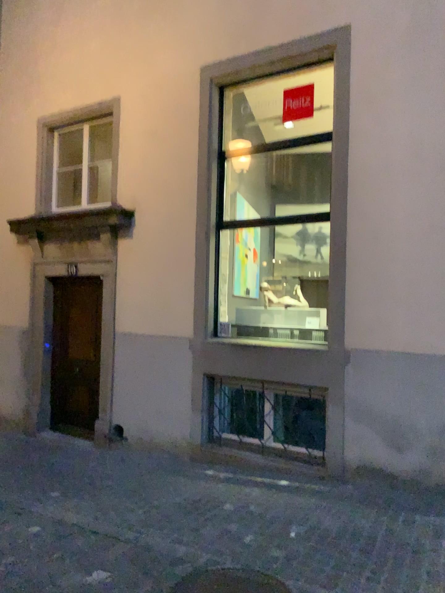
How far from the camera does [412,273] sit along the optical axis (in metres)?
4.42

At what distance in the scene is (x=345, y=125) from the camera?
4.76 metres

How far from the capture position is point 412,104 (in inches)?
175

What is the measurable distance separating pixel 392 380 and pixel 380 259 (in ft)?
3.66

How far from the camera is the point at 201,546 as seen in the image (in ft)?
11.0

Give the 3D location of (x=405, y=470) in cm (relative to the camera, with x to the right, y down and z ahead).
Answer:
(165, 161, 441)

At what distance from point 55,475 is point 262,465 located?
6.81 ft

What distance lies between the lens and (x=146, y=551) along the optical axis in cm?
331

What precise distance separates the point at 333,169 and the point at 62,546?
3971mm

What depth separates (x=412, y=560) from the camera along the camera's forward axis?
121 inches

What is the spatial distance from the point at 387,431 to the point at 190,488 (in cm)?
187

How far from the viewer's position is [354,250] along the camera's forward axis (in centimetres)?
475

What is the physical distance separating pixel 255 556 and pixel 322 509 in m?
0.89

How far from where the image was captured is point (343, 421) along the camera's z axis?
475 centimetres

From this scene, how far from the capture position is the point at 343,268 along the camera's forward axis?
4801 mm

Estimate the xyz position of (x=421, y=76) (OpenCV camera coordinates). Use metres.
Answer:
(1.79, -1.91, 4.40)

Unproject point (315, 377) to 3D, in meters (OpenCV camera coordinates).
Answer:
(0.94, 0.88, 4.94)

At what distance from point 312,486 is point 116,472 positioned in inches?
77.3
